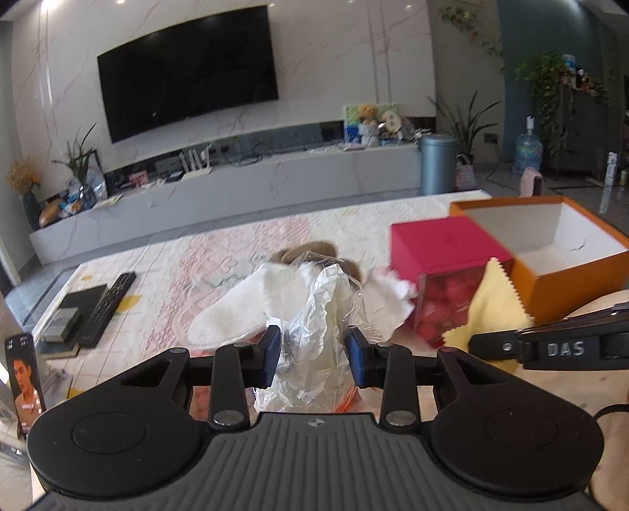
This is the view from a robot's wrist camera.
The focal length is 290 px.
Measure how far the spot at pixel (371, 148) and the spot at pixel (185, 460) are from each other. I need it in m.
1.962 metres
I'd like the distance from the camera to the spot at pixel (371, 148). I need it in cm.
180.1 centimetres
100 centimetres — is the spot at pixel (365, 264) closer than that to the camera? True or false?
True
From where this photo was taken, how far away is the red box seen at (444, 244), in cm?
31.4 centimetres
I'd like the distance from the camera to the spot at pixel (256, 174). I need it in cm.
173.4 centimetres
